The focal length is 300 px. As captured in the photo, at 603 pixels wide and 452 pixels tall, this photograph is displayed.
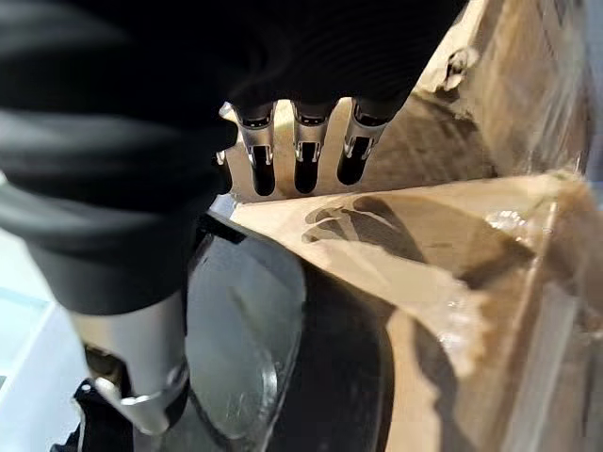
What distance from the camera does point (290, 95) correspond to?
0.081 meters

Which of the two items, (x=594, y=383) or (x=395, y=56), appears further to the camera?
(x=594, y=383)

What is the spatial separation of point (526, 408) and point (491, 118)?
4.76 inches

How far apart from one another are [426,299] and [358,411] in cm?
5.9

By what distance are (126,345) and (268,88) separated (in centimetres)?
6.9

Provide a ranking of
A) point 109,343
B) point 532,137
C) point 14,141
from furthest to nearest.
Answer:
1. point 532,137
2. point 109,343
3. point 14,141

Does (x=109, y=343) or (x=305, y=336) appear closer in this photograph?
(x=109, y=343)

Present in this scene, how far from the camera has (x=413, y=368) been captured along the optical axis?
12.8 cm

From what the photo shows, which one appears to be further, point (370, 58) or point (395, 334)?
point (395, 334)

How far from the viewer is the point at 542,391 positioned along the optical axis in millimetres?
110

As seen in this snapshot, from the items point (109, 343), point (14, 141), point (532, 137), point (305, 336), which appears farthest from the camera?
point (532, 137)

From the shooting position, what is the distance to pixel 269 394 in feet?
0.388

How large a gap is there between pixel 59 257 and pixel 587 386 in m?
0.184

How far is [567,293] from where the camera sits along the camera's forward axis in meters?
0.125

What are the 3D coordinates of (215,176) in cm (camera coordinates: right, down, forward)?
(-1.5, -1.3, 6.1)

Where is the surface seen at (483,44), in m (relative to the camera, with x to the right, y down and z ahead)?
(0.082, -0.082, 0.124)

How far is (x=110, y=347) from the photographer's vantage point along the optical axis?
66 millimetres

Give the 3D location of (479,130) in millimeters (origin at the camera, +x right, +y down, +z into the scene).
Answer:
(88, -51, 138)

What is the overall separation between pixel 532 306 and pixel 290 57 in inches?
5.17

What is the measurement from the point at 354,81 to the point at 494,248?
107mm

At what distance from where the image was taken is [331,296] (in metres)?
0.134

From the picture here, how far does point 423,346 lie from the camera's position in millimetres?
132

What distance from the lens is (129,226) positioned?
50mm
